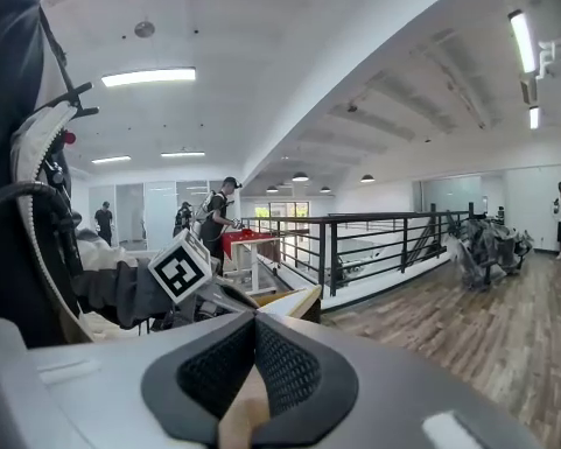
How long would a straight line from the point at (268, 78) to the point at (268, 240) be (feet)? Approx. 9.7 ft.
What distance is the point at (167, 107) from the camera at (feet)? Approx. 10.4 ft.
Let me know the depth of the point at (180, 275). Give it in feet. Approx. 0.7 ft.
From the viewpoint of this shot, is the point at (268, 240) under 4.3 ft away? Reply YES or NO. NO.
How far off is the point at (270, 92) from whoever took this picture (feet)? Approx. 9.2 ft.
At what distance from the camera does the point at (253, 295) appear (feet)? Approx. 7.0 ft.
